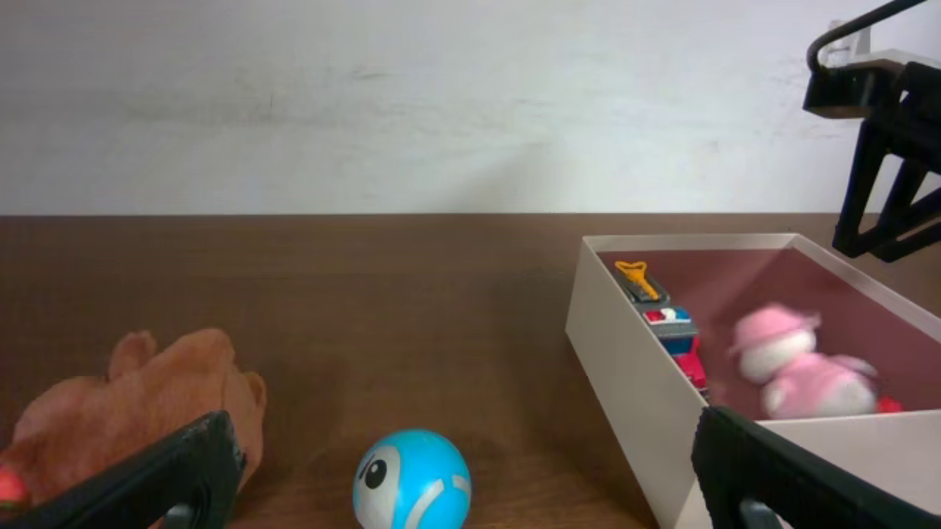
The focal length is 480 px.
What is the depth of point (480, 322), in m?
0.421
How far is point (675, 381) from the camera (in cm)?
24.5
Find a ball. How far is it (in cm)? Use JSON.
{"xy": [413, 478], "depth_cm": 21.9}
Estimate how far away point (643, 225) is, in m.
0.626
